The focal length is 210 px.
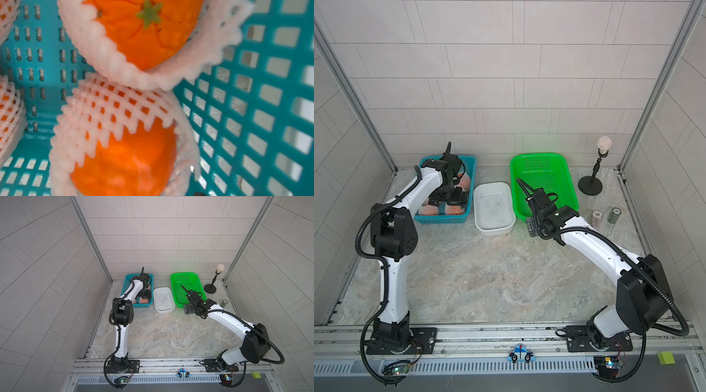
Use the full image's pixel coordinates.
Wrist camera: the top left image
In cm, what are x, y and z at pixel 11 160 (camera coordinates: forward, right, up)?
(15.1, -12.0, -5.0)

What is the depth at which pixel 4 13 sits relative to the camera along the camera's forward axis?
102 millimetres

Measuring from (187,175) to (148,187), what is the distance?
2.5cm

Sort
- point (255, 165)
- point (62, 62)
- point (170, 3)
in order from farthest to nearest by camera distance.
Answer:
point (62, 62) → point (255, 165) → point (170, 3)

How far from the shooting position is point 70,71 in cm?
14.8

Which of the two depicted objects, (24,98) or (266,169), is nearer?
(266,169)

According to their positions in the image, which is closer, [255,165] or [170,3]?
[170,3]

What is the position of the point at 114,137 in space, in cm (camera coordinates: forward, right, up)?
(9.5, -2.0, -1.7)

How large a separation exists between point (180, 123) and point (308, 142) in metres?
0.04

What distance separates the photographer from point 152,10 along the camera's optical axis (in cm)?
8.4

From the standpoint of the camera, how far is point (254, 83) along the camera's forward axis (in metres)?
0.10

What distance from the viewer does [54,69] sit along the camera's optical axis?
0.15 m

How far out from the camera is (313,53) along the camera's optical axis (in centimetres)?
8.4

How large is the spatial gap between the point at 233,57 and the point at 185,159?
5.4cm

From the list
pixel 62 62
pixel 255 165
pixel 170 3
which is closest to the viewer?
pixel 170 3

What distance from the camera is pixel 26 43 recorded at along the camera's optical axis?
0.14 meters

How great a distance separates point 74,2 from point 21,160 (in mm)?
145

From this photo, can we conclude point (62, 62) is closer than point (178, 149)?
No

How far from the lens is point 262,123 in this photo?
0.10m

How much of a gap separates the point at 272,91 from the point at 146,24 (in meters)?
0.06

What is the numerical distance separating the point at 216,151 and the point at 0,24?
144 mm

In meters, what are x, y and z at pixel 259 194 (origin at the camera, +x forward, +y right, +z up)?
(0.107, 0.040, -0.037)

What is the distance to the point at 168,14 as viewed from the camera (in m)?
0.09
